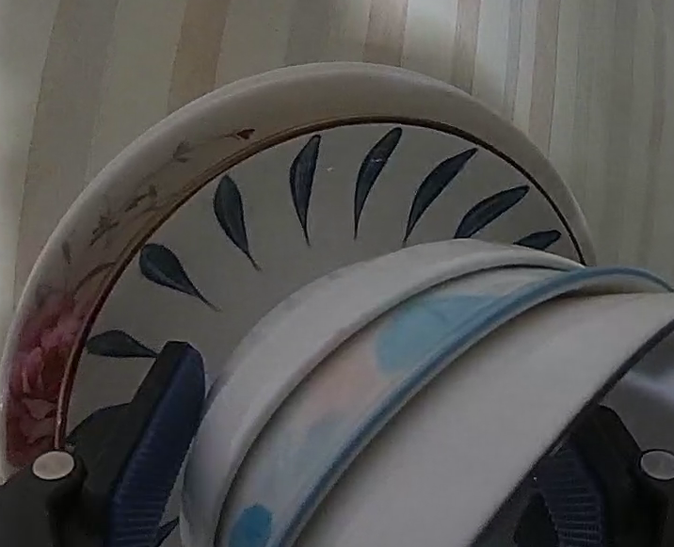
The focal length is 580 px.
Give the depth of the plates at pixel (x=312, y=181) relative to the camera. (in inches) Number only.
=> 5.5
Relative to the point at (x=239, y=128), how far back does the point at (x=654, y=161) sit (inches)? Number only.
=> 5.8
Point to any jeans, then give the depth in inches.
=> jeans not found
